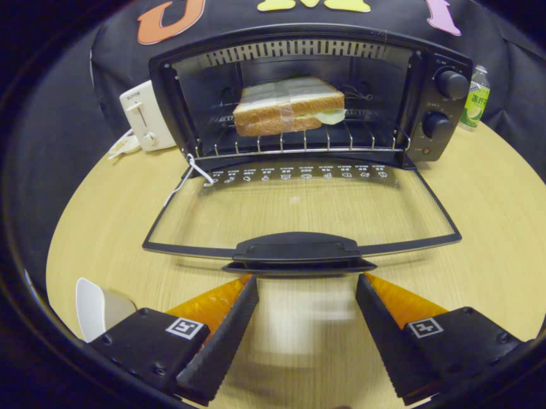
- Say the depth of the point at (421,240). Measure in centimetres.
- 13.3 cm
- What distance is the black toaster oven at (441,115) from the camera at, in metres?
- 0.143 m
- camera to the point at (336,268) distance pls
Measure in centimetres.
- 13.7 cm
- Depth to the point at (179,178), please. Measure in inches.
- 11.6 in
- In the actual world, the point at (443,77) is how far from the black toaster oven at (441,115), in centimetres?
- 5.7 cm
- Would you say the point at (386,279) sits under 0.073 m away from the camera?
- No
